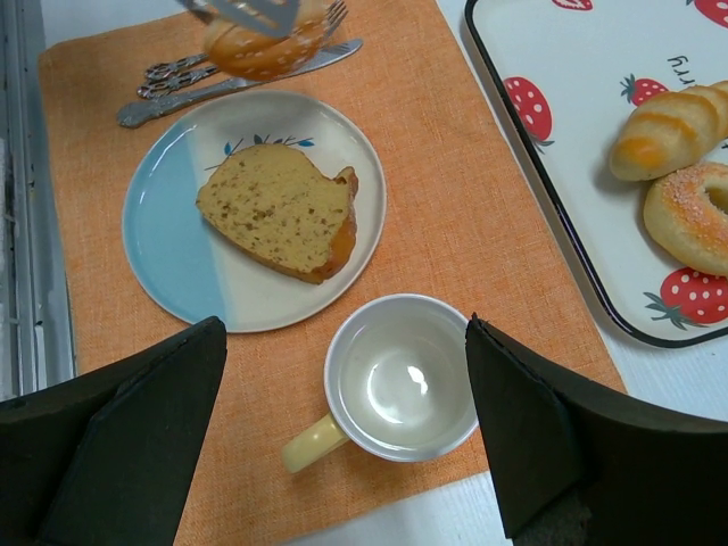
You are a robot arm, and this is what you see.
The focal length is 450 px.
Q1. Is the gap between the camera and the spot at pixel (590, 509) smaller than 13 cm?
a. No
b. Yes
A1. b

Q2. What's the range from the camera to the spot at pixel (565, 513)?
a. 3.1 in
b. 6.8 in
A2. a

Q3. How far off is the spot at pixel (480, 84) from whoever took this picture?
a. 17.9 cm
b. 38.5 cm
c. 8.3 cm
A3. b

